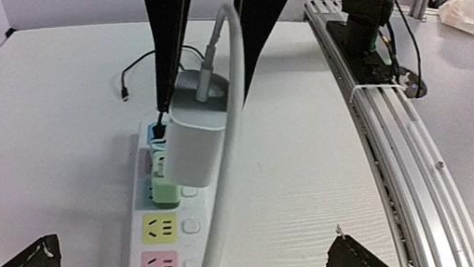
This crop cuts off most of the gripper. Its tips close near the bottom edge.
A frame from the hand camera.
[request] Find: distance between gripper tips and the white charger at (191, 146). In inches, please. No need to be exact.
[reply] 2 inches
